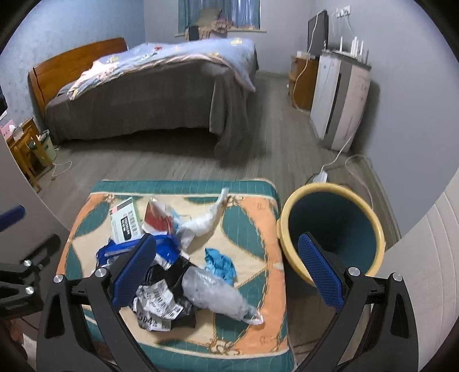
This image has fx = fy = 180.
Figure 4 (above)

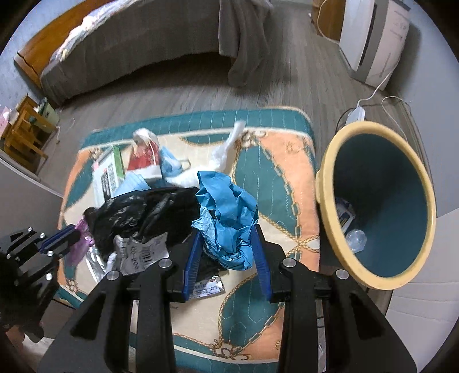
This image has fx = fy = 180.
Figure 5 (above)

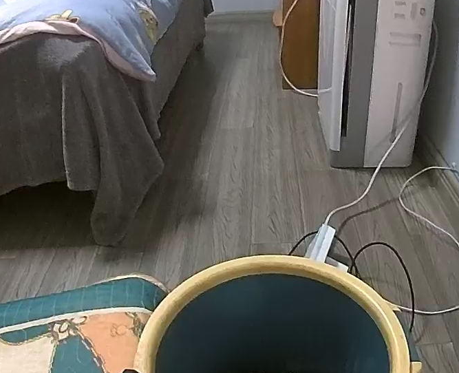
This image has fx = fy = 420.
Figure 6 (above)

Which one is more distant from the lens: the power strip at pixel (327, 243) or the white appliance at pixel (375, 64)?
the white appliance
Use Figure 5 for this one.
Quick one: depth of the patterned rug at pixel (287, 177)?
22.3 centimeters
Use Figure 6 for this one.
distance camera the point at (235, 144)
129.9 centimeters
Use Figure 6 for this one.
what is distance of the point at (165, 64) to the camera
137.7 centimeters
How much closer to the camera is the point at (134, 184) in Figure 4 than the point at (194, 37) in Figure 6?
160.0 centimeters
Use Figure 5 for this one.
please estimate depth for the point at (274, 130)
24.7 centimeters
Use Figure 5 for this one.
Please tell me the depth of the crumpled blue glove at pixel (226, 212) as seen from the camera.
11.6 centimeters
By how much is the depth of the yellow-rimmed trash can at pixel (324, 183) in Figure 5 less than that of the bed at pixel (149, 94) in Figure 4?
57.2 centimeters
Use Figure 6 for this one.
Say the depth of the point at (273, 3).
304.1 centimeters
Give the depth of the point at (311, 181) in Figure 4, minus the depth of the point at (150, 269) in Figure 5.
68.6 centimeters
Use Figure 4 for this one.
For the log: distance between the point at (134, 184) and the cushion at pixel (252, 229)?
32.4 centimeters
